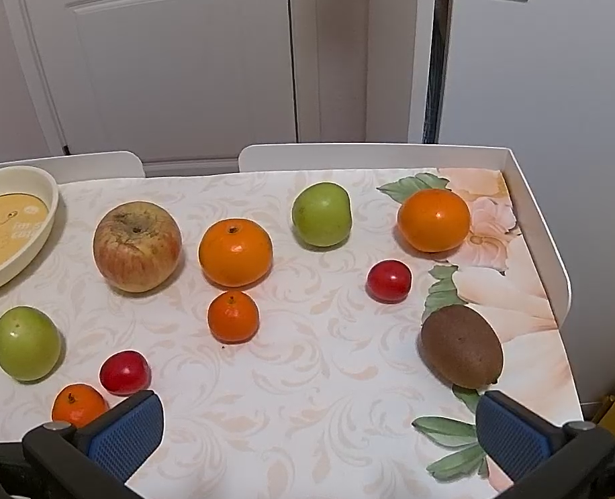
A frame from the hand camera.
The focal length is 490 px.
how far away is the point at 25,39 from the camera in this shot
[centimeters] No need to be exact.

124

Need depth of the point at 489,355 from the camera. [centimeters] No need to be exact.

31

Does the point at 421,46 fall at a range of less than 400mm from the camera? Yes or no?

No.

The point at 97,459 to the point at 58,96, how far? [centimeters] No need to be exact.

158

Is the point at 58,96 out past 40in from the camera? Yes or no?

Yes.

